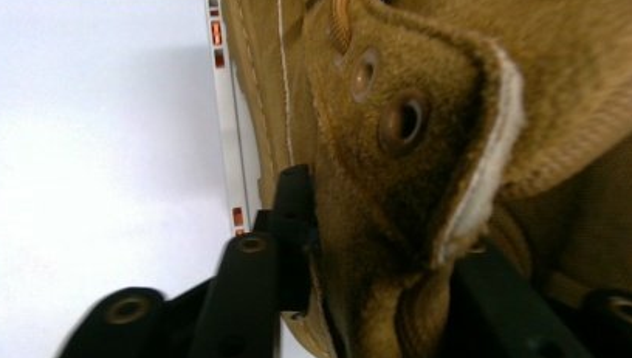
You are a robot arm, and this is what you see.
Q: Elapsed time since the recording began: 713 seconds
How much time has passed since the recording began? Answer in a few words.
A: 713 seconds
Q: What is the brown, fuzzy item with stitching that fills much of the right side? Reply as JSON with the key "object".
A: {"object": "shoe"}
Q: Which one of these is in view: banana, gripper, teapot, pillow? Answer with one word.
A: Gripper
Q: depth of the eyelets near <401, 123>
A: about 0.059 m
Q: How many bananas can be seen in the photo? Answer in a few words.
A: None at all
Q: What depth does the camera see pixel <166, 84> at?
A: about 0.325 m
